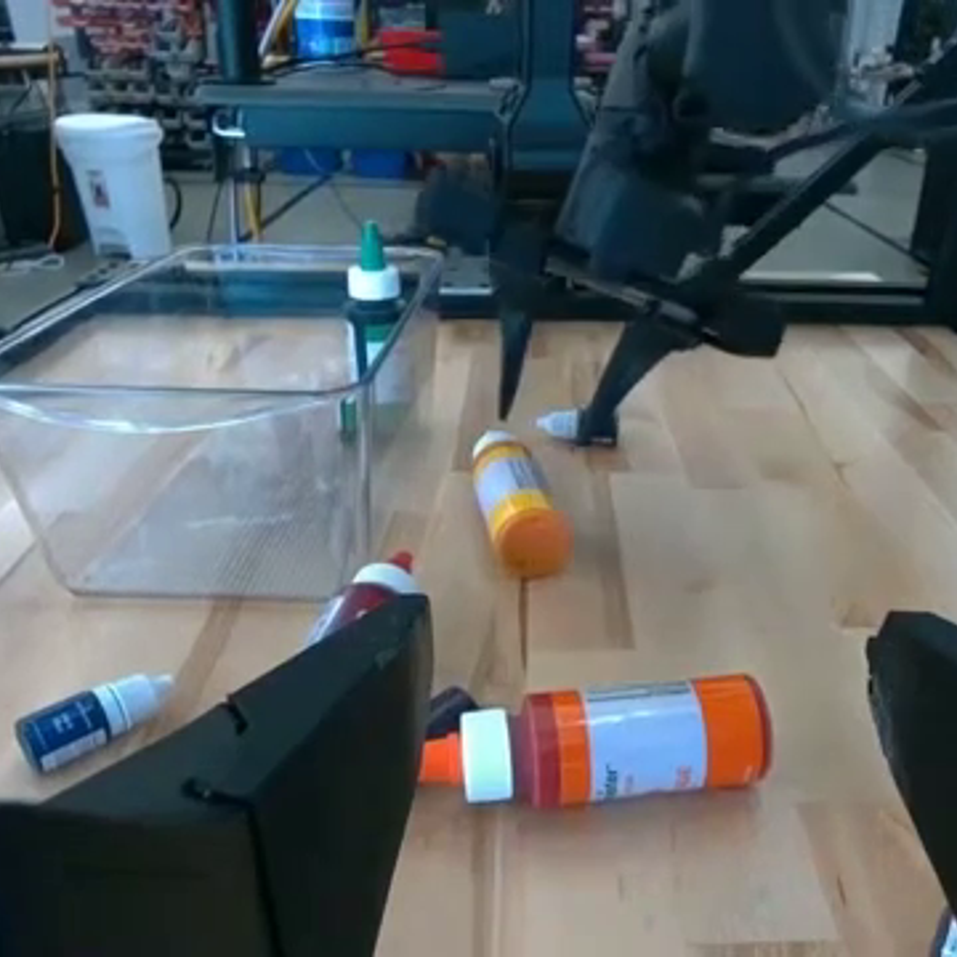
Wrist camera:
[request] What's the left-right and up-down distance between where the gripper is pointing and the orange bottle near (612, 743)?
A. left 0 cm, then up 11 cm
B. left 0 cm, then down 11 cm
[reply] B
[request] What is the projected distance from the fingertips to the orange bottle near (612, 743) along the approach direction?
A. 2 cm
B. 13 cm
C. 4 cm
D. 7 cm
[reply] B
